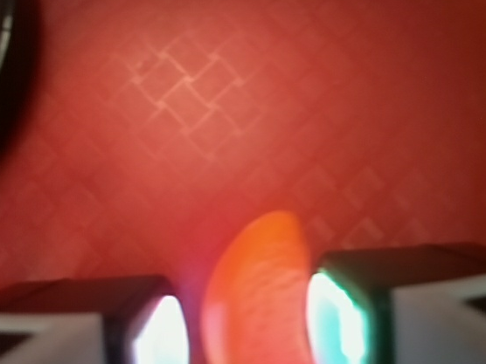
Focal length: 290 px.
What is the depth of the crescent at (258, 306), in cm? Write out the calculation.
True size ≈ 2.3 cm
Opposite edges: (201, 311), (306, 302)
Size in pixels = √((306 - 201)² + (311 - 302)²) = 105 px
Distance from the camera = focal length · true size / size in pixels = 290 · 2.3 / 105 = 6.4 cm
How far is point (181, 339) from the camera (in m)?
0.06
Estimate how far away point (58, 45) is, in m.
0.06
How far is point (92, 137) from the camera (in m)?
0.06
